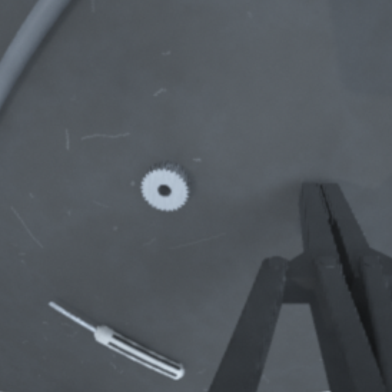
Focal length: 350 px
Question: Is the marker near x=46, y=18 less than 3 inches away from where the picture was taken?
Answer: No.

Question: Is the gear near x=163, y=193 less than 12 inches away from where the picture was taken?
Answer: Yes.

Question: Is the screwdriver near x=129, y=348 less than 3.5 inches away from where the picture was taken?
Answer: No.

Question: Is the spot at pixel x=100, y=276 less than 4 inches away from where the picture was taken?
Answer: No.

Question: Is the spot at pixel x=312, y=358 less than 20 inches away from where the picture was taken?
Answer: Yes.

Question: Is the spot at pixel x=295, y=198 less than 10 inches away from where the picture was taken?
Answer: Yes.

